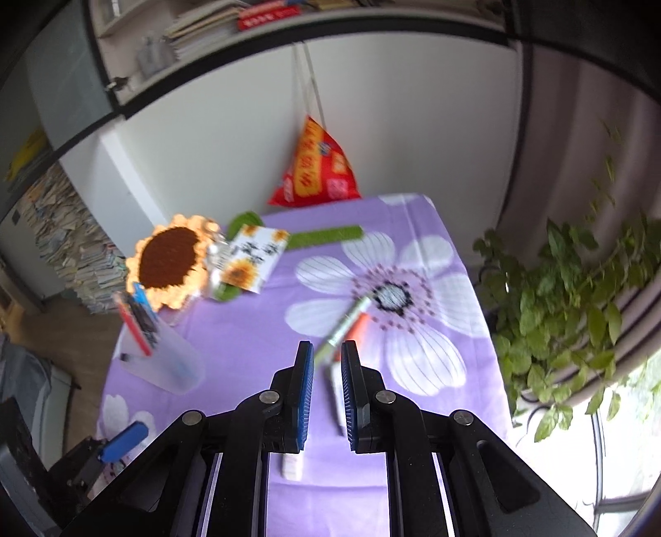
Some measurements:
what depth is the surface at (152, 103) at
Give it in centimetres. ~39.7 centimetres.
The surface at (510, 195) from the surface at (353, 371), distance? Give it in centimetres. ~86.6 centimetres.
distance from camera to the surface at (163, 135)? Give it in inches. ~18.6 inches.
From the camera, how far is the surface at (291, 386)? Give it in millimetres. ~85 millimetres.
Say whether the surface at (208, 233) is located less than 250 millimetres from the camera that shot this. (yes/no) No.
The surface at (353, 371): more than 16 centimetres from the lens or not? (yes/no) No.
